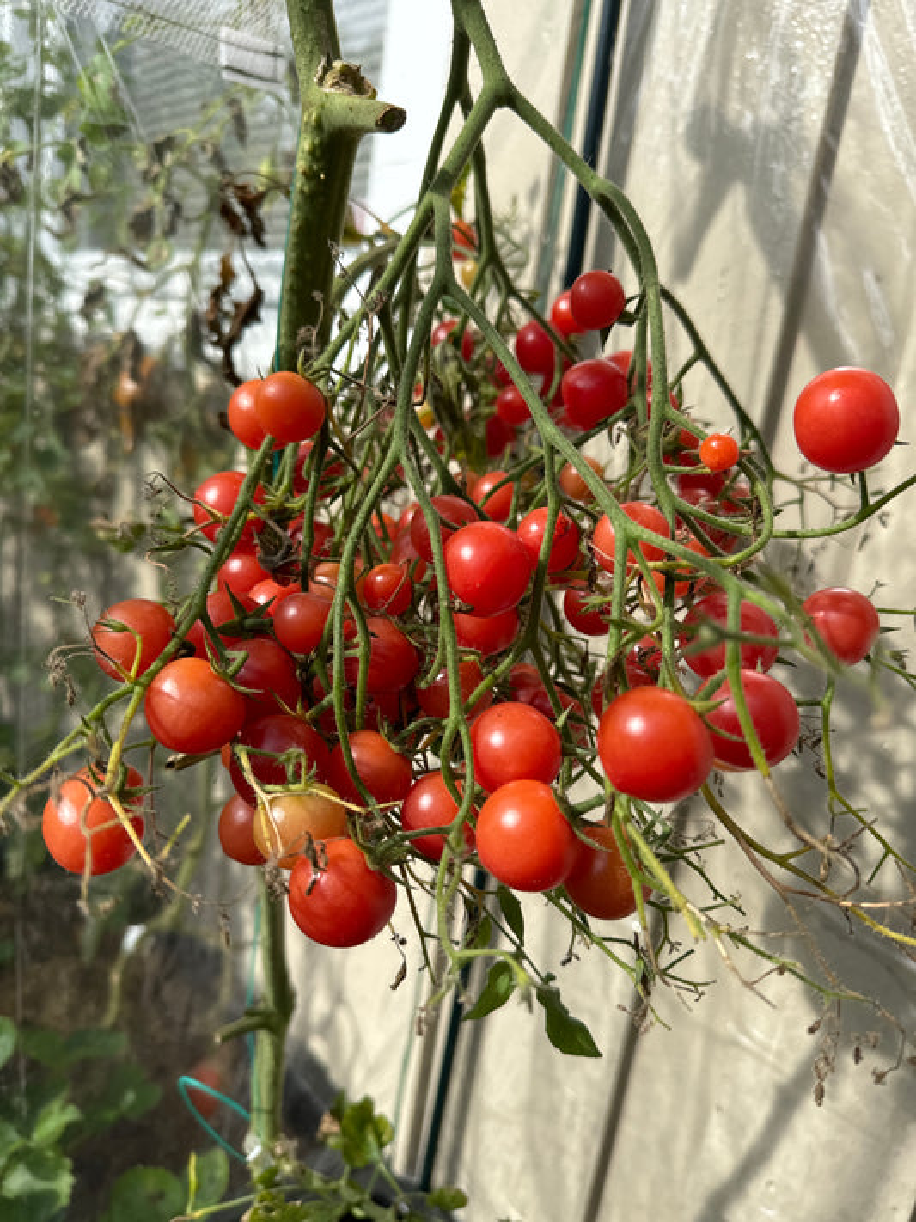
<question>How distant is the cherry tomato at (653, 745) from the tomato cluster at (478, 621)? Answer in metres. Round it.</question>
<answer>around 0.08m</answer>
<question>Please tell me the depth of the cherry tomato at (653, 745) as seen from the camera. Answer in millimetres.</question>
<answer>around 250mm</answer>
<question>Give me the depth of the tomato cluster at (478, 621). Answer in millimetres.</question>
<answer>around 312mm</answer>
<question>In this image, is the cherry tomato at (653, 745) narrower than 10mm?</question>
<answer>no</answer>
